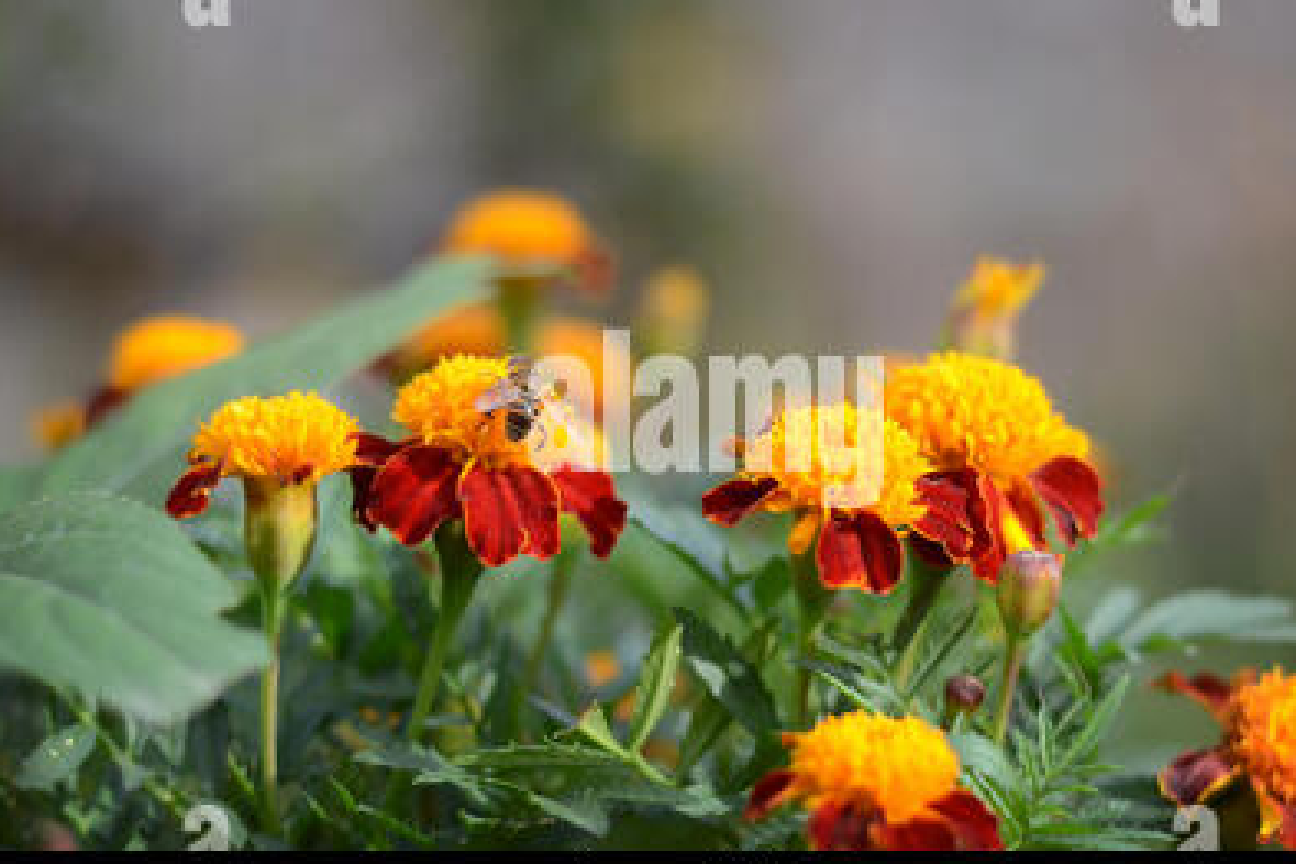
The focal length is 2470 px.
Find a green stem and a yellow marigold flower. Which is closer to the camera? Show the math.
Green stem: pixel (272, 710), depth ~ 42.4 cm
Yellow marigold flower: pixel (878, 786), depth ~ 37.4 cm
Compare the depths: 37.4 < 42.4
Closer to the camera: yellow marigold flower
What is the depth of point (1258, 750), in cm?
43.2
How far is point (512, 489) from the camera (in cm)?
42.0
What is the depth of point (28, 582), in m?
0.39
